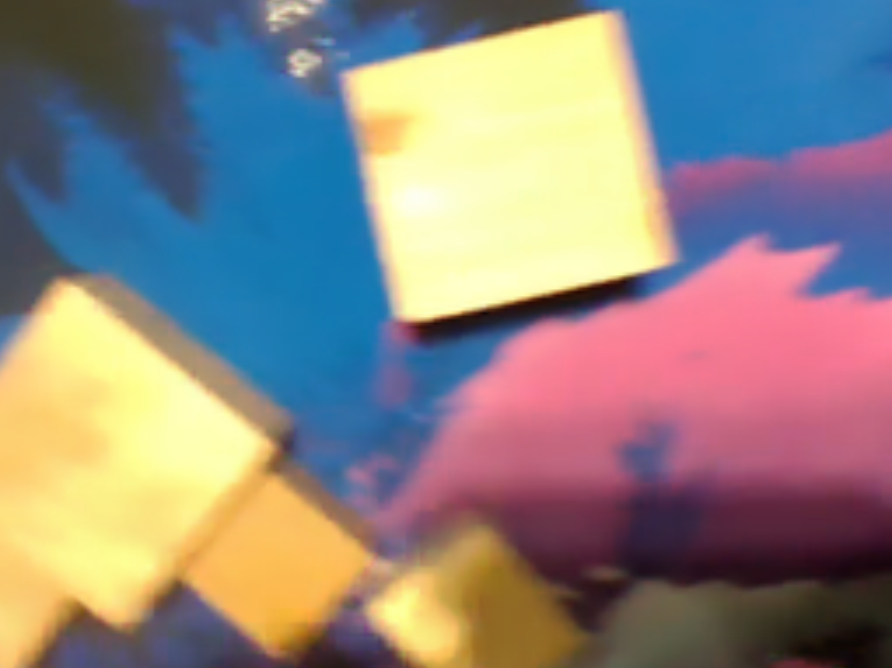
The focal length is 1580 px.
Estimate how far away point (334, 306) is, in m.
0.347
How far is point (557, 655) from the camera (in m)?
0.317
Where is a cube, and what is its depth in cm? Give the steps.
Pixel: (515, 204)
Edge pixels: (368, 201), (647, 137)
Span in pixels = √((647 − 368)² + (201 − 137)²) = 286 px
Physical span ≈ 5.3 cm
Depth = focal length × physical span ÷ span in pixels = 1580 × 5.3 ÷ 286 = 29.3 cm
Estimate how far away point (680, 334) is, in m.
0.342
